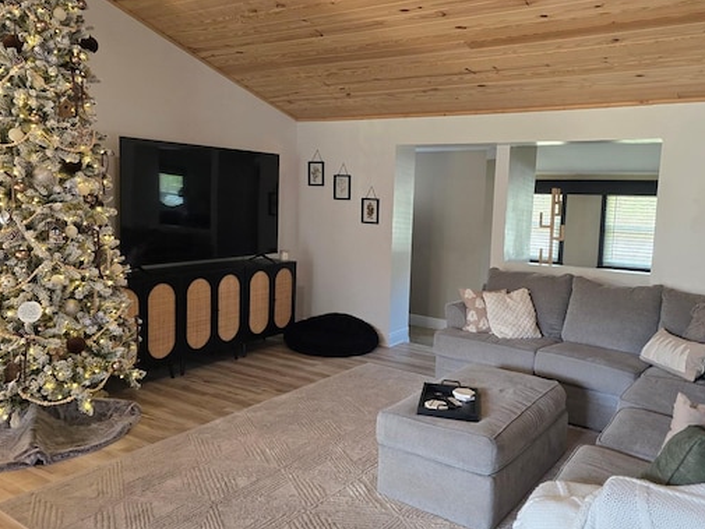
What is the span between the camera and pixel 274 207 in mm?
5641

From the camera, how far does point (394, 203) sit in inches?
222

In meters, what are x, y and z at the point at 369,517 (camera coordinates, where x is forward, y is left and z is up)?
(2.64, -0.08, -1.15)

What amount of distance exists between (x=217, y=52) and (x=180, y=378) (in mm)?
2700

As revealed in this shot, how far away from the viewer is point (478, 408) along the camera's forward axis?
2.75 metres

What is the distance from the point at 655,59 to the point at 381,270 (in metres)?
3.06

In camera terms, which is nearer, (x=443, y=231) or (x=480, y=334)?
(x=480, y=334)

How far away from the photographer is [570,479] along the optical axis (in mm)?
2108

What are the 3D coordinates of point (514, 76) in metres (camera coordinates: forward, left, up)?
(4.19, -1.18, 1.38)

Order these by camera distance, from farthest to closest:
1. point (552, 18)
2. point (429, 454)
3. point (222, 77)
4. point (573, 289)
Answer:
point (222, 77) → point (573, 289) → point (552, 18) → point (429, 454)

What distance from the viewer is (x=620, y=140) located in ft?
14.2

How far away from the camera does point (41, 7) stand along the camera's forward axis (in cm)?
324

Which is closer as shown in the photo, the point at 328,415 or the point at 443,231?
the point at 328,415

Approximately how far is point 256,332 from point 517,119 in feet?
9.67

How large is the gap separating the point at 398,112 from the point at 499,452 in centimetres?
370

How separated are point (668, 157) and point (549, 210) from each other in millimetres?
1679

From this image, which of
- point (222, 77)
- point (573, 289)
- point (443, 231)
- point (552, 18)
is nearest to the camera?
point (552, 18)

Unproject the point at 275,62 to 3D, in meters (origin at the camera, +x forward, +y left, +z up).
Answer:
(4.89, 0.63, 1.68)

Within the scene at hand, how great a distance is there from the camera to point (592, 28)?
3.38 metres

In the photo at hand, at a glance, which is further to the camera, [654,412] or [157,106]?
[157,106]

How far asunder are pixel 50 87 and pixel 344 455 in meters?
2.58

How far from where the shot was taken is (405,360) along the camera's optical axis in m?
5.29

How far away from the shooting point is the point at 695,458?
1587 mm
